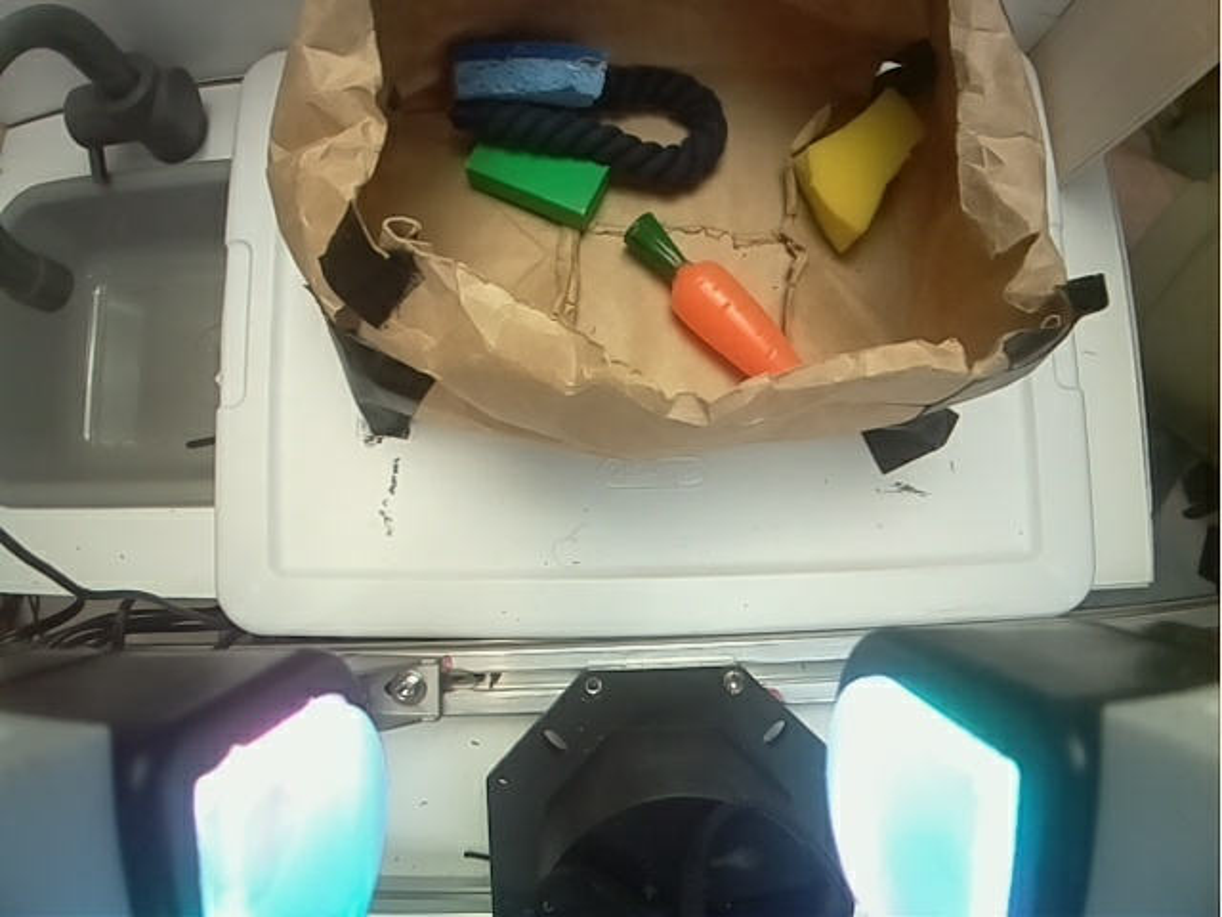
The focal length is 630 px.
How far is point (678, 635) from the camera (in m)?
0.28
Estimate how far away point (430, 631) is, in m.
0.28
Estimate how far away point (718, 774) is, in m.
0.23
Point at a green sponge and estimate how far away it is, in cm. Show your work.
Position in the image: (558, 190)
Edge pixels: (471, 157), (599, 200)
Apparent size = √((599 − 471)² + (200 − 157)²) = 135 px
True size ≈ 6.3 cm
Distance from the camera = focal length × true size / apparent size = 630 × 6.3 / 135 = 29.4 cm
